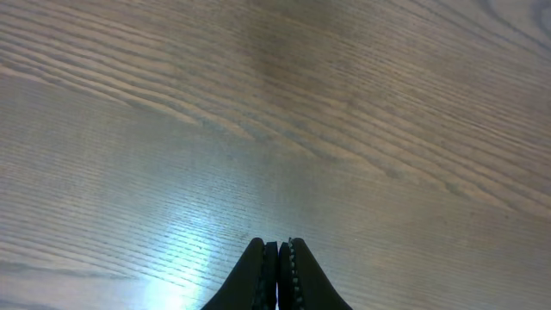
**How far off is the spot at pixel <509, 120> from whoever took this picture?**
34.9 cm

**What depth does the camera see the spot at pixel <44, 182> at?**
28.9 cm

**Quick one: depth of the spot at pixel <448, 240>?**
34.9 cm

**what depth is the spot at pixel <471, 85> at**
34.0 cm

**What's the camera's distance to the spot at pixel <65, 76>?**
28.5 cm

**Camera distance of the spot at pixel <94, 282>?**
30.1 cm

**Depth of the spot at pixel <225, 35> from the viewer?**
30.2 cm

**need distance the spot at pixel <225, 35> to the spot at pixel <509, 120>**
36.2 cm

